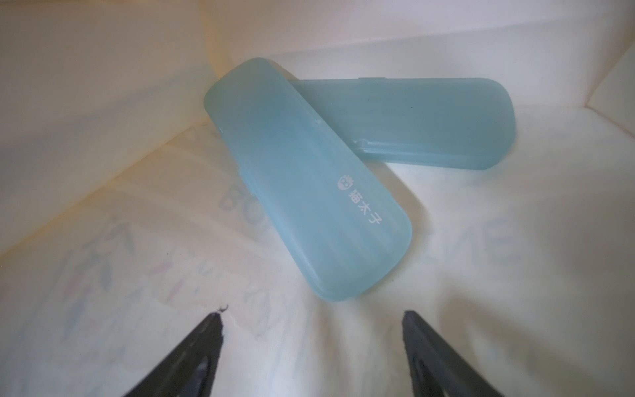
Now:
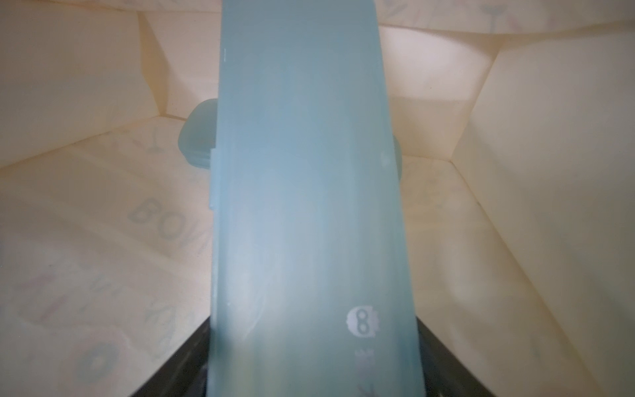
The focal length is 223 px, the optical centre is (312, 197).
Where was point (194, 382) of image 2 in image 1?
on the gripper
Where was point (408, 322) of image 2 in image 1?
moved
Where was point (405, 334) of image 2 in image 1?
moved
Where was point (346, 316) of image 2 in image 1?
moved
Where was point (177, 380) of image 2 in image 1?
on the gripper
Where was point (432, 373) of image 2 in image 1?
on the gripper
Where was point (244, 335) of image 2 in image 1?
moved
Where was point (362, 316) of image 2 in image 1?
moved
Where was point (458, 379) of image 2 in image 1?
on the gripper
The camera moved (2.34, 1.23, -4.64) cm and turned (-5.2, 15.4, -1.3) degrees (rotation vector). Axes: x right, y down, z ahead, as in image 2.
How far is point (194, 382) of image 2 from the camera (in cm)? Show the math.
In image 1: it moves with the camera, so can't triangulate
Depth by eye ~ 7.1 cm
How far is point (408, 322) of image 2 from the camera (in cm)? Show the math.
In image 1: it moved, so can't triangulate
Depth by eye ~ 7.5 cm
